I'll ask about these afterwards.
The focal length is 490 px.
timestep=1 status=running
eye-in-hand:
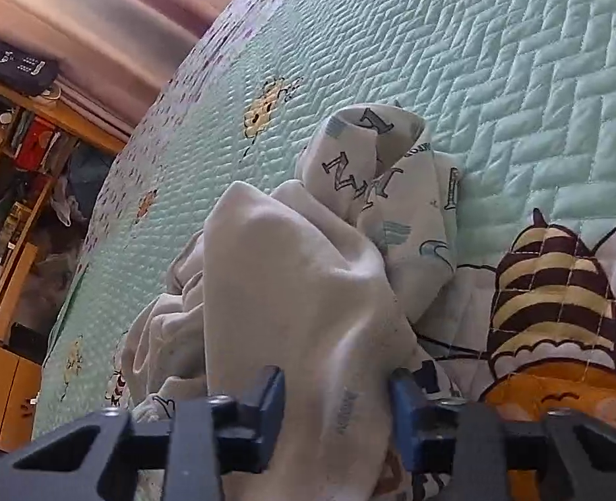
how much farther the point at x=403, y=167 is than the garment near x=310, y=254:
0.049m
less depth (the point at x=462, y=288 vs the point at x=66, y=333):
the point at x=462, y=288
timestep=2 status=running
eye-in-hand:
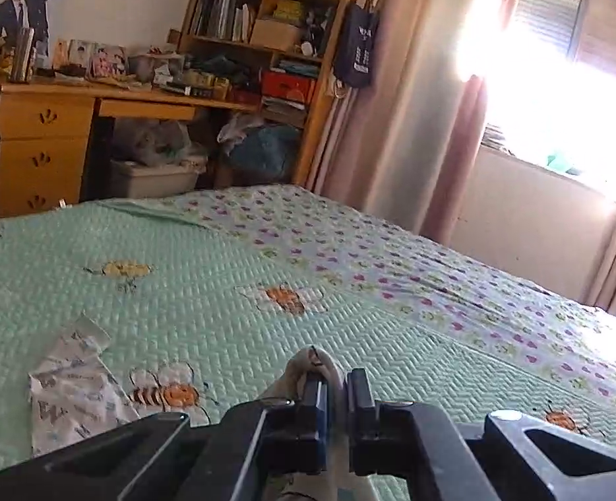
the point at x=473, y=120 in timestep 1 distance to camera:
0.241m
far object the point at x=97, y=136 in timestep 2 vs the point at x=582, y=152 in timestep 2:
the point at x=582, y=152 in timestep 2
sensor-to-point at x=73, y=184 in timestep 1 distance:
2.274m
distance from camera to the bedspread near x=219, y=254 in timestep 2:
1.080m
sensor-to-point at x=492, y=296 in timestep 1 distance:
0.181m
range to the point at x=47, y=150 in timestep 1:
2.132m
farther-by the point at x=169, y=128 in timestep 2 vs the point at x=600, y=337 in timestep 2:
1.199m
